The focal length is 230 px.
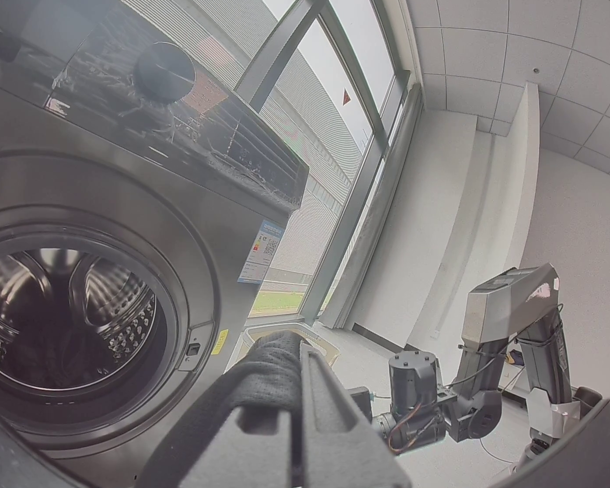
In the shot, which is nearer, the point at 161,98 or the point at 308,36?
the point at 161,98

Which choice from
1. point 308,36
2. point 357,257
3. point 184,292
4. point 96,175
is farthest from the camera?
point 357,257

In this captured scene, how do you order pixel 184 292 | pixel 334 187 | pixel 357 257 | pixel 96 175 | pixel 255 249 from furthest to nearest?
pixel 357 257 > pixel 334 187 > pixel 255 249 > pixel 184 292 > pixel 96 175

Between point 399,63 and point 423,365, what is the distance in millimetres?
2980

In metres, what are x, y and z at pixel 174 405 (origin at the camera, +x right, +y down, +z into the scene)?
(-0.234, 0.305, 0.332)

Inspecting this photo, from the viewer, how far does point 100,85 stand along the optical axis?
11.7 centimetres

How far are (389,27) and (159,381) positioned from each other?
2.909 meters

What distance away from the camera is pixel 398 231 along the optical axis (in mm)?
2375

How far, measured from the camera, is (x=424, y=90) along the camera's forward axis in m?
2.234

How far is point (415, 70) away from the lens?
1999 mm

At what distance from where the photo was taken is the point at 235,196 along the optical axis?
0.291m

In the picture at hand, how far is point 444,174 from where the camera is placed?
2.284 m

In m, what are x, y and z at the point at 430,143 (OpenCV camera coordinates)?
(1.529, -1.179, 2.395)

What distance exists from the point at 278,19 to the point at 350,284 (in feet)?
6.946

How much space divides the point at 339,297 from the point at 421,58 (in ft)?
8.743

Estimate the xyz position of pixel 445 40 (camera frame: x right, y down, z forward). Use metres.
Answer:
(1.383, -1.889, 1.458)

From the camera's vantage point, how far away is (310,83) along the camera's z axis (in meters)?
1.183

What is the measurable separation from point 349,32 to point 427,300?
8.595 feet

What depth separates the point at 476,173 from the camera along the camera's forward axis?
2.285 m

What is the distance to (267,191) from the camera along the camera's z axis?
330 mm

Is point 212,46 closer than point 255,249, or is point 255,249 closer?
point 255,249

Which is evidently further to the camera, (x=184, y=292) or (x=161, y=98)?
(x=184, y=292)

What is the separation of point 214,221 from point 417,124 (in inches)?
120.73
